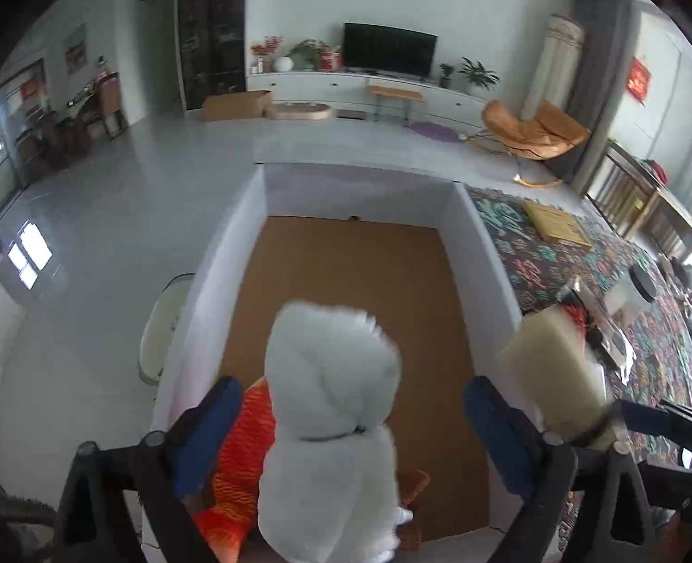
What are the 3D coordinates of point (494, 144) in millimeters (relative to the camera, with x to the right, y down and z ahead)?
(1345, -1278, 2106)

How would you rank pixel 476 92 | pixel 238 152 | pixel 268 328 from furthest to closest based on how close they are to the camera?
pixel 476 92
pixel 238 152
pixel 268 328

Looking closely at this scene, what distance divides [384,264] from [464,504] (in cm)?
32.3

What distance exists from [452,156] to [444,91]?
3.015ft

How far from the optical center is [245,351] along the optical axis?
296 mm

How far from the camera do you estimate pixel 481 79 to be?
2066 mm

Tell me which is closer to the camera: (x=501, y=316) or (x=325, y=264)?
(x=501, y=316)

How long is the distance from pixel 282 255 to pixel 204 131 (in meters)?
2.56

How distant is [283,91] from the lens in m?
2.35

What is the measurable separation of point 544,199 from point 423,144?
1.07 meters

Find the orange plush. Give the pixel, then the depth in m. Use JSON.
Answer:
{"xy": [242, 461], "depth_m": 0.186}

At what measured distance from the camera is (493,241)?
0.47 m

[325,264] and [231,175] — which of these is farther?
[231,175]

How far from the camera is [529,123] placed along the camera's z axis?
68.49 inches

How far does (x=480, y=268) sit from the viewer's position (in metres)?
0.33

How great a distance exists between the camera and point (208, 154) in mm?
1839

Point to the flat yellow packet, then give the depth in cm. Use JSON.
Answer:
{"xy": [558, 223], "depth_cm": 51.6}

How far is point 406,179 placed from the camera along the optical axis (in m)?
0.41

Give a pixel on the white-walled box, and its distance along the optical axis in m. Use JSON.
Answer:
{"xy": [463, 223], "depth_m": 0.382}

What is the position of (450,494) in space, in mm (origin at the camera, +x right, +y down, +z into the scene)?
(105, 212, 209)
